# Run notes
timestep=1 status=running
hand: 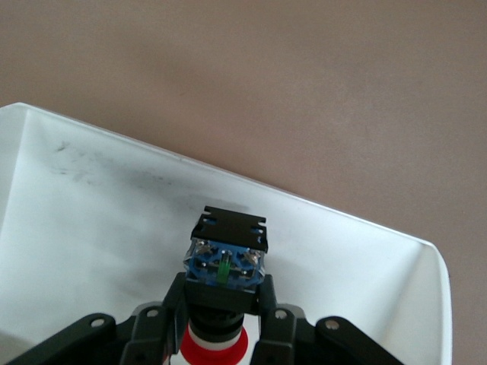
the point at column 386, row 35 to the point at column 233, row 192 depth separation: 10.2 cm
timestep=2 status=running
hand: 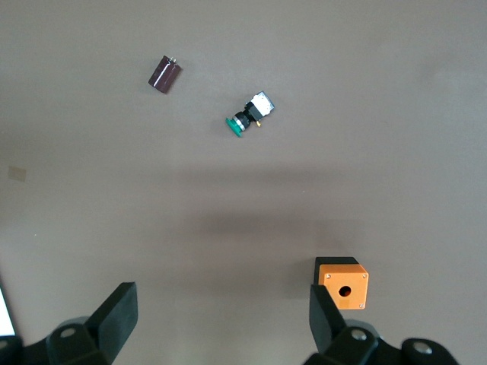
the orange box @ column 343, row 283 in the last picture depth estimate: 50.9 cm
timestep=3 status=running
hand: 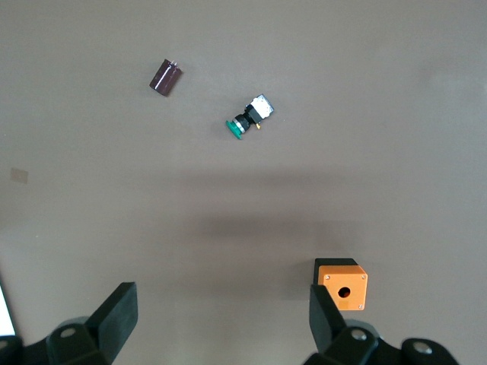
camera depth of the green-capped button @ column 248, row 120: 49.2 cm
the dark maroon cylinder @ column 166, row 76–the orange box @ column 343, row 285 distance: 46.2 cm
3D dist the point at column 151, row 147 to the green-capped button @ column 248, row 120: 17.7 cm
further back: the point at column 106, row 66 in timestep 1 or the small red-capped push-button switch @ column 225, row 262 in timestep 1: the point at column 106, row 66 in timestep 1
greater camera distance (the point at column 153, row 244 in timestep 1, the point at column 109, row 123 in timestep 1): the point at column 109, row 123 in timestep 1
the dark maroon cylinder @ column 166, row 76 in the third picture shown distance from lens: 47.3 cm
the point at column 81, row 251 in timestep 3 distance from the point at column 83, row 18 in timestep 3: 40.7 cm
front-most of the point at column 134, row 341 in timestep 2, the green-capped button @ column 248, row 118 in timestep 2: the green-capped button @ column 248, row 118 in timestep 2
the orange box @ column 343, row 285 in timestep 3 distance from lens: 51.3 cm
